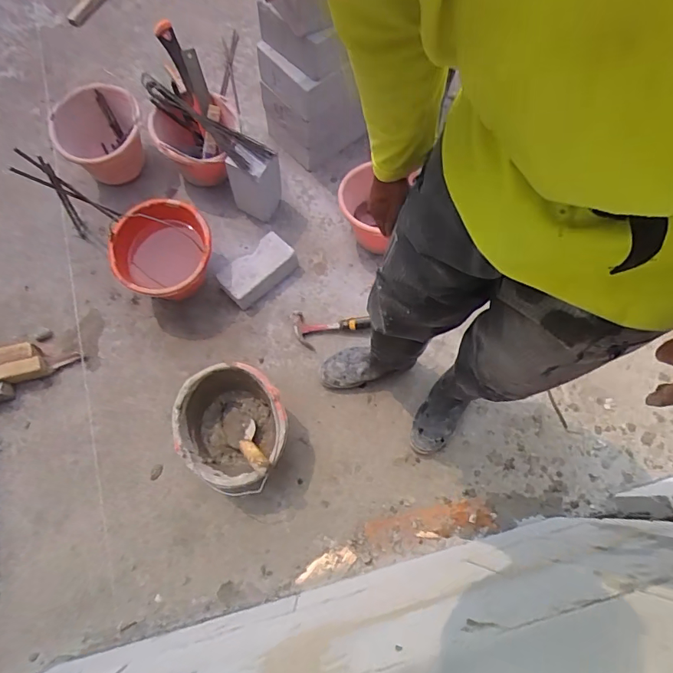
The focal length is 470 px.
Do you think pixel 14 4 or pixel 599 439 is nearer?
pixel 599 439

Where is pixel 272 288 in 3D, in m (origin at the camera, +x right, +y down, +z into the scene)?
(-0.172, -0.129, 1.257)

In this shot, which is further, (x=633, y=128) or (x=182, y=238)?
(x=182, y=238)

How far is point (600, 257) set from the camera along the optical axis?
0.412 meters

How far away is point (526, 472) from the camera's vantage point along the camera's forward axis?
3.741 ft

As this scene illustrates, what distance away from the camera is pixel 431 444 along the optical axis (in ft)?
3.638

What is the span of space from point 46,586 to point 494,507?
1028 millimetres

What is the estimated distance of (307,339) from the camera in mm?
1215

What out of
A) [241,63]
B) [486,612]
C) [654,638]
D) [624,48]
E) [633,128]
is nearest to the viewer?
[624,48]

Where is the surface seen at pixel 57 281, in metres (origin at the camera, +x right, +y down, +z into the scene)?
(-0.723, -0.142, 1.215)

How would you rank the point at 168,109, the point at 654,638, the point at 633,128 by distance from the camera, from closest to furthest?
1. the point at 633,128
2. the point at 654,638
3. the point at 168,109

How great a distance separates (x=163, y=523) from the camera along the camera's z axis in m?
1.078

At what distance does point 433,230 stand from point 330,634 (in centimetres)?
53.4

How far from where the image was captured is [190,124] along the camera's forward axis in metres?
1.282

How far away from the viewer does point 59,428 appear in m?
1.117

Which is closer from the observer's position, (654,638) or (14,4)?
(654,638)

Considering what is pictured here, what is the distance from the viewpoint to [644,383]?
125.4 cm

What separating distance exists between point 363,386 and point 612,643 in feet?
2.690

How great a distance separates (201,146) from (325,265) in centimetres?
48.9

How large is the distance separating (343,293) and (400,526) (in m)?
0.604

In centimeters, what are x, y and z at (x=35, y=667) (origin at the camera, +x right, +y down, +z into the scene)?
(-63.6, 70.0, 99.0)

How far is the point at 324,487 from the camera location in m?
1.111

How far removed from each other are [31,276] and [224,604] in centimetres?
93.9
